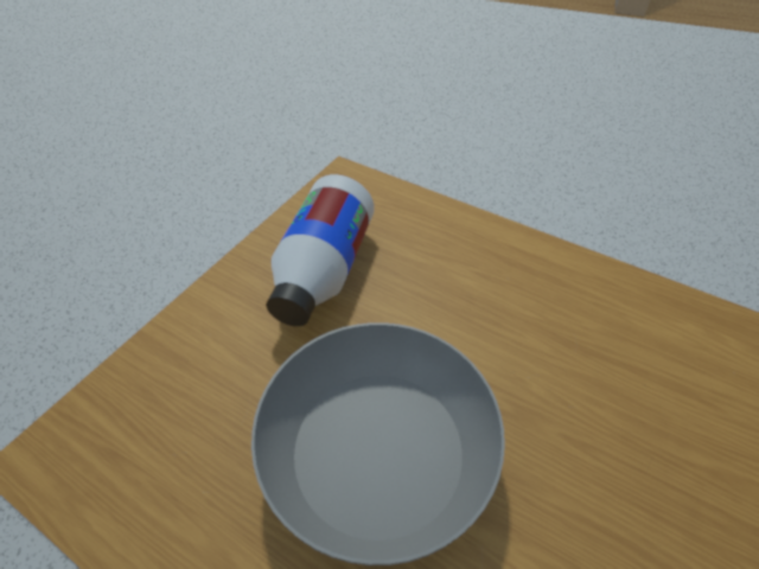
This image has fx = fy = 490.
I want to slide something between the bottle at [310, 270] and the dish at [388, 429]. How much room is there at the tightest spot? around 25 mm
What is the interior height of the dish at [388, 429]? around 34 mm
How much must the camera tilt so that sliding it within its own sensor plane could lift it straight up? around 49 deg
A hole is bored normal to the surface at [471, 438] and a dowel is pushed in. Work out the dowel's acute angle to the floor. around 38 deg
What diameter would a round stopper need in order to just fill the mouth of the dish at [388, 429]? around 130 mm
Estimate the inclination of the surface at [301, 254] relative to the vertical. around 60 deg
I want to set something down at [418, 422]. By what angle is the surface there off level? around 0 deg
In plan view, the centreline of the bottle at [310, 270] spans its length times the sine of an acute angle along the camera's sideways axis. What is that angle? around 16 deg
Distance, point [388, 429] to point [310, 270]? around 112 mm
